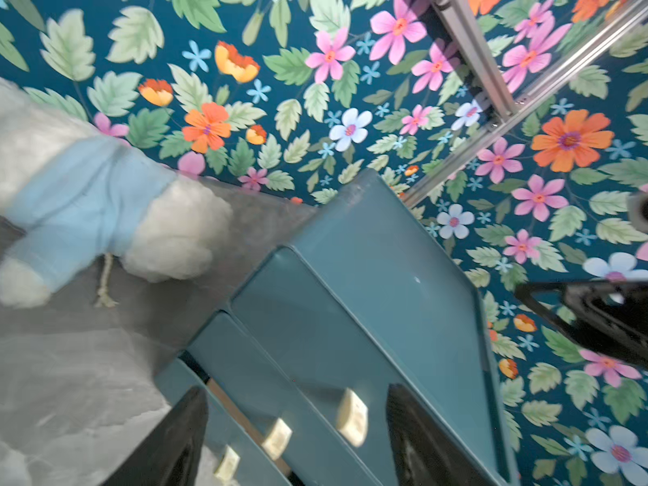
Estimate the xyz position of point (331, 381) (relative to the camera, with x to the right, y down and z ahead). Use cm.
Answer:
(0.4, 7.9, 16.6)

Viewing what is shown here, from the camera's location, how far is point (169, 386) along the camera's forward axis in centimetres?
23.8

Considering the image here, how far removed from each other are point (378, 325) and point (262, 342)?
73 millimetres

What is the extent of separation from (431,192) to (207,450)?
76.3cm

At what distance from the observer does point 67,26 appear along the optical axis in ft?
0.875

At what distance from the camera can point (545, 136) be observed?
2.095ft

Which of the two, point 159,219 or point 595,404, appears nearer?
point 159,219

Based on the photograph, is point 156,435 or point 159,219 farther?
point 159,219

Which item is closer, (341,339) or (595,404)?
(341,339)

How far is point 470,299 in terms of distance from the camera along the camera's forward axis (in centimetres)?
30.0

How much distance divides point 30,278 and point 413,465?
11.22 inches

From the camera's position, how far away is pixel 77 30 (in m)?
0.273

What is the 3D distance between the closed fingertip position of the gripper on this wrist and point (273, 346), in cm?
7.9

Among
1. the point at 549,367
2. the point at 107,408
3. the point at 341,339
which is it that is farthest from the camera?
the point at 549,367

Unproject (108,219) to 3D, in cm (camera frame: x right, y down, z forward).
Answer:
(-19.5, -2.0, 23.0)

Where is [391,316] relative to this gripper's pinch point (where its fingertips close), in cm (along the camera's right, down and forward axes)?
(5.0, -0.8, 8.1)

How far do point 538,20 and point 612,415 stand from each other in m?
0.693

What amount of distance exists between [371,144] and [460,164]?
11.40 inches

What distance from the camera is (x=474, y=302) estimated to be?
0.305 meters

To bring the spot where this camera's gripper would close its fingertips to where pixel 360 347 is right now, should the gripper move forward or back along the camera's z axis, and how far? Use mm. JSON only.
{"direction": "forward", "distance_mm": 59}

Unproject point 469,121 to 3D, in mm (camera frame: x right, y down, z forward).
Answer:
(343, -270, 673)

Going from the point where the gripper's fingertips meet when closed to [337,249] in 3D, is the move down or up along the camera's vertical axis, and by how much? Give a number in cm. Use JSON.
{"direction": "up", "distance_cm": 4.7}

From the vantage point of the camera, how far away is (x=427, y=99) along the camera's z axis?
56.1 centimetres

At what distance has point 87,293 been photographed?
0.824ft

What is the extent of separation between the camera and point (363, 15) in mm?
390

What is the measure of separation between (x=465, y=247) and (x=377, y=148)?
34.6 cm

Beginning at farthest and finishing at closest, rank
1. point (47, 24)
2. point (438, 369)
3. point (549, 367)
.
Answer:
point (549, 367) > point (47, 24) > point (438, 369)
